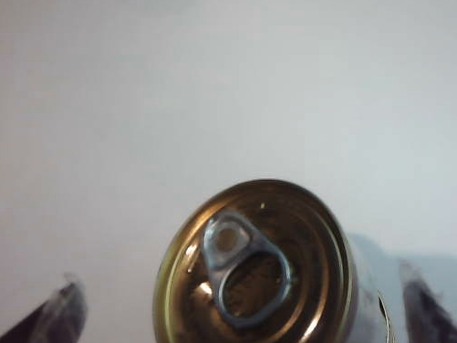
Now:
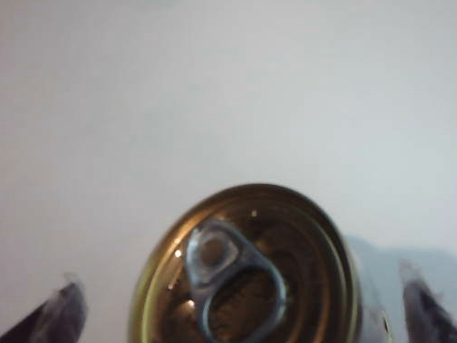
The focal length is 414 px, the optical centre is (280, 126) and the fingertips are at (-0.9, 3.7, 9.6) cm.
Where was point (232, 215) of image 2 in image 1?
[243, 207]
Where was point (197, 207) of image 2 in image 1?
[211, 201]
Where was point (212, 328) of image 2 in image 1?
[226, 305]
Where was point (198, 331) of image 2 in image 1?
[214, 308]
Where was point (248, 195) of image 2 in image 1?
[257, 190]
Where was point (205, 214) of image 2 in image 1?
[219, 207]
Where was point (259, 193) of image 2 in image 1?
[267, 188]
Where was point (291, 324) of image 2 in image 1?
[295, 300]
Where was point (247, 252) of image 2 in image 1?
[257, 239]
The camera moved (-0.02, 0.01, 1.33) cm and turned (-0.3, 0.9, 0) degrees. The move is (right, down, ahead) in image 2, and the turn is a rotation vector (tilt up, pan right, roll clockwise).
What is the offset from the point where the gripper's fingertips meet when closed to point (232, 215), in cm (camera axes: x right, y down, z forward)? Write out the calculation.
In image 1: (243, 207)
Lens distortion: small
With the camera's turn undone = (243, 207) rotated by (0.3, -0.9, 0) degrees = (236, 205)
Parallax in y = 205 − 215 = -10 px
Pixels from centre = 205 − 126 = 79 px
Depth = (focal length × move down − pixels from centre × move ahead) ÷ parallax = (414 × 0.01 − 79 × 1.33) ÷ (-10) = (4.14 − 105.07) ÷ (-10) = -100.93 ÷ (-10) = 10.1 cm
Right of the camera = (x − centre x) × depth ÷ focal length = (232 − 280) × 10.1 ÷ 414 = -1.2 cm
Down from the camera = (y − centre y) × depth ÷ focal length = (215 − 126) × 10.1 ÷ 414 = 2.2 cm
Offset = (right, down, depth) − fingertips = (-1.2, 2.2, 10.1) − (-0.9, 3.7, 9.6) = (-0.3, -1.5, 0.5) cm
Between the fingers? maybe
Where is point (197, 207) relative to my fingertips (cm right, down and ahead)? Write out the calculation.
In image 1: (211, 201)
Lens distortion: small
With the camera's turn undone = (211, 201) rotated by (0.3, -0.9, 0) degrees = (204, 199)
Parallax in y = 199 − 207 = -8 px, too small to triangulate
Depth by eye ≈ 10.8 cm
Right of the camera = (x − centre x) × depth ÷ focal length = (197 − 280) × 10.8 ÷ 414 = -2.2 cm
Down from the camera = (y − centre y) × depth ÷ focal length = (207 − 126) × 10.8 ÷ 414 = 2.1 cm
Offset = (right, down, depth) − fingertips = (-2.2, 2.1, 10.8) − (-0.9, 3.7, 9.6) = (-1.3, -1.6, 1.2) cm
Between the fingers? no
